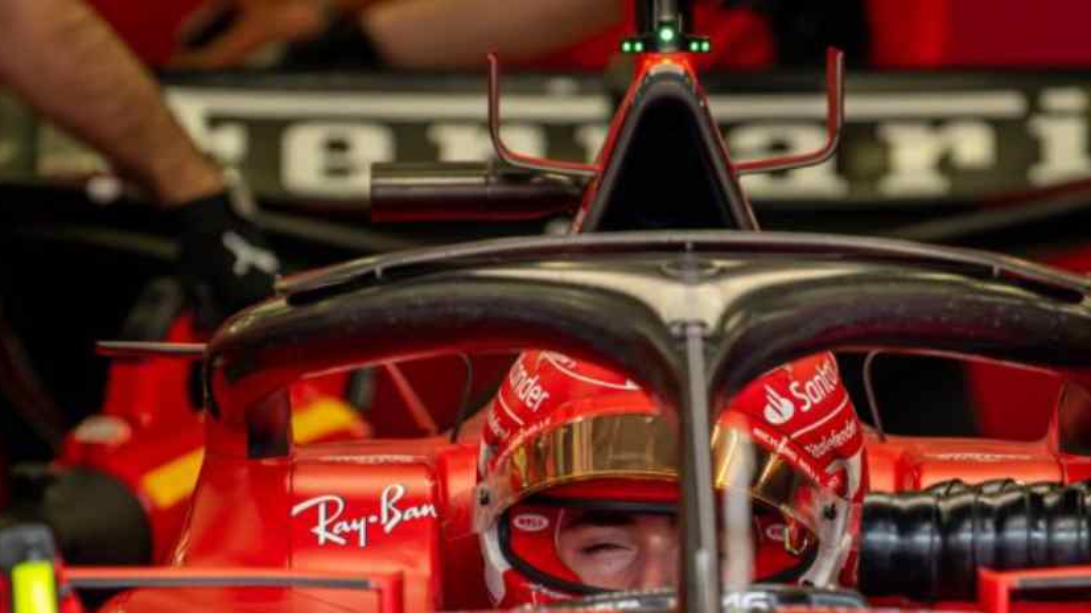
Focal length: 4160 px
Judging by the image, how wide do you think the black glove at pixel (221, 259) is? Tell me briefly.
About 11 cm across.
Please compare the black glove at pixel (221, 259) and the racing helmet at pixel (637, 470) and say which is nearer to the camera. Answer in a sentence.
The racing helmet is closer to the camera.
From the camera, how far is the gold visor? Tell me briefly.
Roughly 271 cm.
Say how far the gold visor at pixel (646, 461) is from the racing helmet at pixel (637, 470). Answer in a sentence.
It's about 1 cm.
